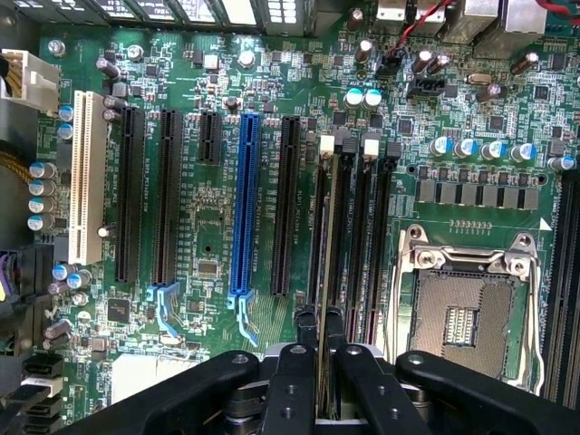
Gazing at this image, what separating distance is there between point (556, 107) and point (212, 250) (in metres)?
0.19

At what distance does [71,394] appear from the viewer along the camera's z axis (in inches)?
7.71

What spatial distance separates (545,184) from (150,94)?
208 millimetres

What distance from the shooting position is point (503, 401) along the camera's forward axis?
80mm

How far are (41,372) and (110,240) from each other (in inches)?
3.15

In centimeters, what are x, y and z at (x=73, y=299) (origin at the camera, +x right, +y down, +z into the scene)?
(-11.7, 4.2, 19.2)

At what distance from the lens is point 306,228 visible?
186mm

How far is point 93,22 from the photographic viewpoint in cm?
18.1

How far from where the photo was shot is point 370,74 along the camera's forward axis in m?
0.18

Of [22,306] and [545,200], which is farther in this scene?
[545,200]

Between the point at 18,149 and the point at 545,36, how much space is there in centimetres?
27.3

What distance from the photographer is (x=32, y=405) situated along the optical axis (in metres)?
0.18

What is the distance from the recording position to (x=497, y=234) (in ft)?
0.60

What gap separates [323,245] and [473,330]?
90 mm

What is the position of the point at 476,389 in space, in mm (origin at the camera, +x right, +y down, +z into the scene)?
(46, 41, 86)

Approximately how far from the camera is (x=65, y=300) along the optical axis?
7.56 inches

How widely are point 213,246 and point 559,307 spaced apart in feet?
0.59

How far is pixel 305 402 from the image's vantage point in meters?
0.08

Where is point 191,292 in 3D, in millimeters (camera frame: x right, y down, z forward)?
(-52, 38, 191)
